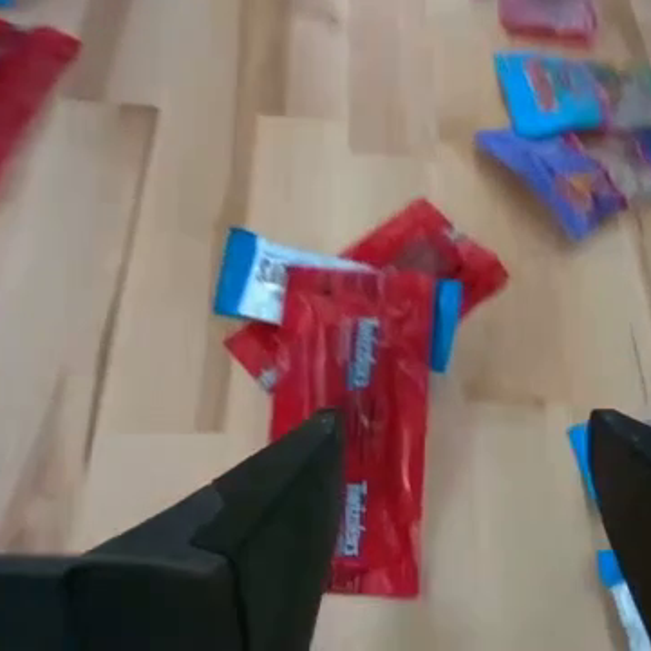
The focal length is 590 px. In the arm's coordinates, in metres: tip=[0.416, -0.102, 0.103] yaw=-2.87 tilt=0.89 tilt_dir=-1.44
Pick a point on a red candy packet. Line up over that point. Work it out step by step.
Red candy packet: pixel (357, 315)
Spot straight below the gripper: (397, 535)
Error right in the picture ≈ -0.018 m
Error up in the picture ≈ 0.072 m
Picture right, in the arm's axes = (cos(yaw), sin(yaw)) = (cos(-2.87), sin(-2.87)) = (-0.963, -0.268)
Picture up, in the arm's axes = (-sin(yaw), cos(yaw)) = (0.268, -0.963)
Move = error right × picture right + error up × picture up = -0.018 × (-0.963, -0.268) + 0.072 × (0.268, -0.963) = (0.037, -0.065) m
New position = tip + move = (0.416, -0.102) + (0.037, -0.065) = (0.453, -0.167) m
Length of the move = √(0.037² + (-0.065)²) = 0.075 m
Lined up before the move (within 0.02 m)? 0.075 ≥ 0.02, so no
